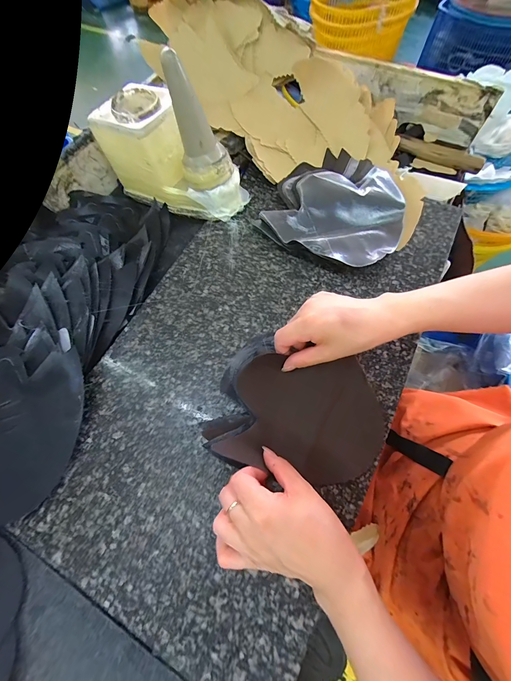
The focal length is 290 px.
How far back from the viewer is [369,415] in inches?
12.85

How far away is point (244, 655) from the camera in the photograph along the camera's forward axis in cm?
25.5

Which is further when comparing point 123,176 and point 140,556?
point 123,176

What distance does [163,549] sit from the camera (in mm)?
287

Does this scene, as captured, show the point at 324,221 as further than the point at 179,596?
Yes

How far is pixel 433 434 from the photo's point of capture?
1.244ft

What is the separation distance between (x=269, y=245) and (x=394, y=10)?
76.87 inches

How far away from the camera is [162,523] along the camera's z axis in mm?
295

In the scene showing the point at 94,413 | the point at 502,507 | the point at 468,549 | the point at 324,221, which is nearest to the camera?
the point at 502,507

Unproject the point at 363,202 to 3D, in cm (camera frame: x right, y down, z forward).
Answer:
(15.0, -19.1, 39.8)

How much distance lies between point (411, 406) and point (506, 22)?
184.9 cm

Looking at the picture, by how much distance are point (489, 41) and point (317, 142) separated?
1.68 m

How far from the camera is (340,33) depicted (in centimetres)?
151.4

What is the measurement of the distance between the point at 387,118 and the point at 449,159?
0.13 meters

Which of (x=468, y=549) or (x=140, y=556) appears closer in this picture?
(x=468, y=549)

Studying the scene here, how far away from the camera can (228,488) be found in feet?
0.90

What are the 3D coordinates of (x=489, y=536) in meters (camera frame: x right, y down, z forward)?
(0.162, 0.136, 0.199)

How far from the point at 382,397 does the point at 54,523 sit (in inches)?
14.93

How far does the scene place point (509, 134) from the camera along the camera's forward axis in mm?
876

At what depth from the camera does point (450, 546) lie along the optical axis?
277 millimetres

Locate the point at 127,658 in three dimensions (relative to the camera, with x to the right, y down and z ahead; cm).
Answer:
(-11.5, 28.5, 25.8)

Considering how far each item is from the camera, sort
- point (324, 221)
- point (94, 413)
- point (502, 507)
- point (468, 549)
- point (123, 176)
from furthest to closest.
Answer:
point (123, 176) > point (324, 221) > point (94, 413) > point (468, 549) > point (502, 507)

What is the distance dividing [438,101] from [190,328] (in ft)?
1.82
